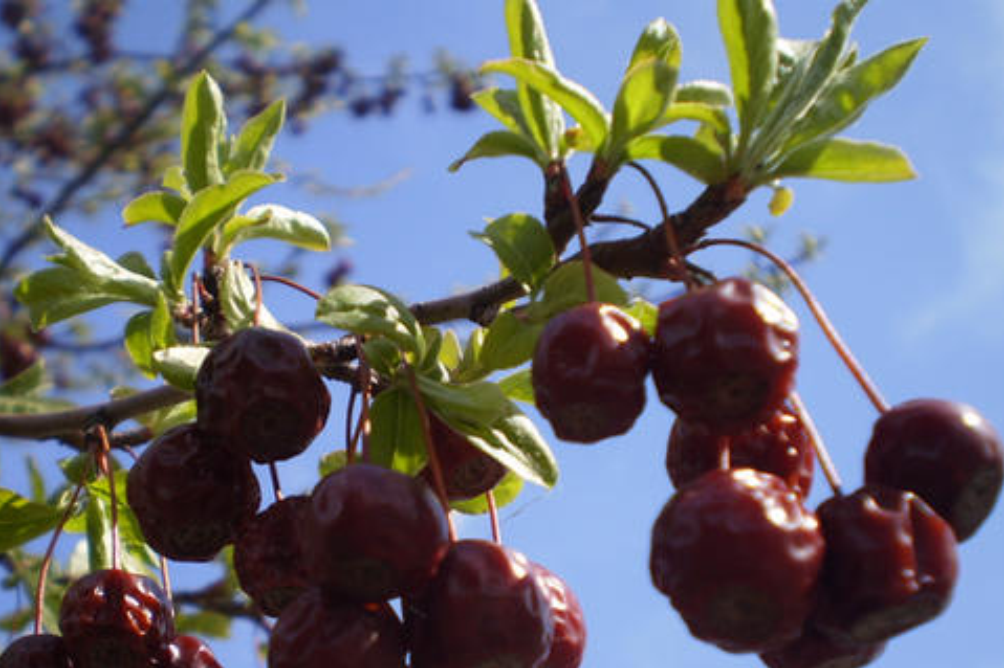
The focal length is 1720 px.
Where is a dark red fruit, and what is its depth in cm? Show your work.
Location: (738, 560)
Edge pixels: (707, 474), (770, 650)
Size in the image = √((770 - 707)² + (650 - 474)²) = 187 px
Actual size ≈ 1.6 cm
Depth = focal length · actual size / size in the image = 1720 · 1.6 / 187 = 14.7 cm
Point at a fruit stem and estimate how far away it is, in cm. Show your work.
Location: (816, 315)
Edge pixels: (743, 239), (887, 407)
Size in the image = √((887 - 743)² + (407 - 239)²) = 221 px
Actual size ≈ 2.1 cm
Depth = focal length · actual size / size in the image = 1720 · 2.1 / 221 = 16.3 cm
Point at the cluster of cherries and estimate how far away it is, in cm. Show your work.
Location: (768, 480)
Edge pixels: (558, 317), (940, 610)
Size in the image = √((940 - 558)² + (610 - 317)²) = 481 px
Actual size ≈ 4.2 cm
Depth = focal length · actual size / size in the image = 1720 · 4.2 / 481 = 15.0 cm
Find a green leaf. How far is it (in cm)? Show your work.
Location: (847, 162)
Edge pixels: (780, 162), (912, 166)
Size in the image = √((912 - 780)² + (166 - 162)²) = 132 px
Actual size ≈ 1.3 cm
Depth = focal length · actual size / size in the image = 1720 · 1.3 / 132 = 16.9 cm
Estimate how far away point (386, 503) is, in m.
0.16
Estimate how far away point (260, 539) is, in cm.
18.4
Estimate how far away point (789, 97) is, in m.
0.17
